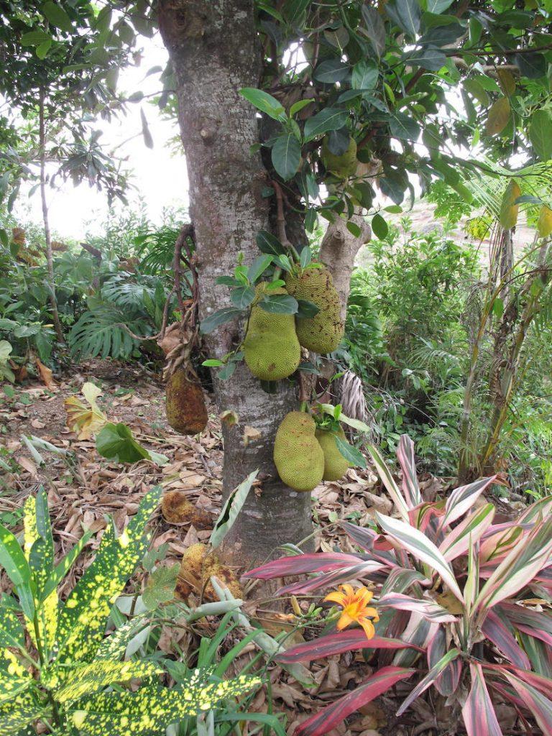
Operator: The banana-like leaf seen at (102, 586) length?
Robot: 37.0 cm
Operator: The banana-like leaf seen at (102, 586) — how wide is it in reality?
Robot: 7.3 cm
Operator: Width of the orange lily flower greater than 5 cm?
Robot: Yes
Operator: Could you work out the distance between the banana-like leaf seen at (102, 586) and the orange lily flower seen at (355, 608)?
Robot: 49.2 cm
